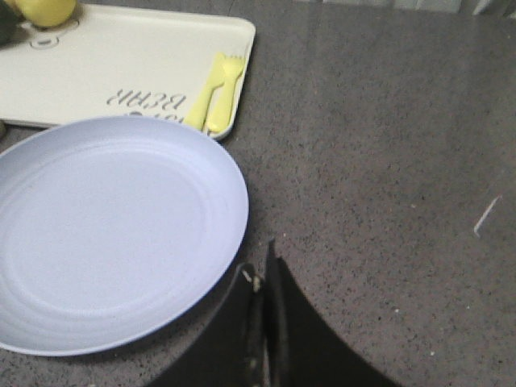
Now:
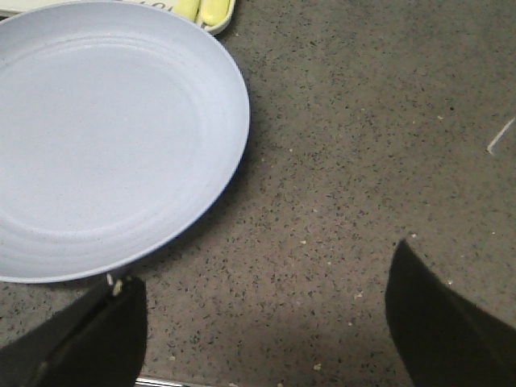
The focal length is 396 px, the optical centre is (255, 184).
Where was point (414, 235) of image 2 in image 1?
[396, 310]
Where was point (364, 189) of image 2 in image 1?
[351, 269]
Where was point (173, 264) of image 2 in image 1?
[180, 340]
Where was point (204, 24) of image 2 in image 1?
[209, 132]
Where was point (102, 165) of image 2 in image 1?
[119, 250]
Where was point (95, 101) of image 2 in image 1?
[116, 195]
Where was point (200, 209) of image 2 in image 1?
[205, 286]
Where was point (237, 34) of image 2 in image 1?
[237, 138]
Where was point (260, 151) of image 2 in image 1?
[258, 236]
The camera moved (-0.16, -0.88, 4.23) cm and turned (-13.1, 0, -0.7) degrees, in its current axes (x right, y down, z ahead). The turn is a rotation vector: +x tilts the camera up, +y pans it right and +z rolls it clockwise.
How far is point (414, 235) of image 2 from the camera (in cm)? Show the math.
In image 1: (396, 310)
Lens distortion: small
Without the rotation = (396, 310) rotated by (13.1, 0, 0.7) degrees = (389, 217)
Shift in x = 389 − 414 = -25 px
Pixels from centre = 389 − 255 = 134 px
Depth = (focal length × move right − pixels from centre × move ahead) / shift = (396 × (-0.16) − 134 × 4.23) / (-25) = (-63.36 − 566.82) / (-25) = -630.18 / (-25) = 25.2 cm
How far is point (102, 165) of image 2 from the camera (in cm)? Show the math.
In image 1: (119, 250)
Lens distortion: small
Without the rotation = (119, 250) rotated by (13.1, 0, 0.7) degrees = (120, 157)
Shift in x = 120 − 102 = 18 px
Pixels from centre = 120 − 255 = -135 px
Depth = (focal length × move right − pixels from centre × move ahead) / shift = (396 × (-0.16) − (-135) × 4.23) / 18 = (-63.36 − (-571.05)) / 18 = 507.69 / 18 = 28.2 cm
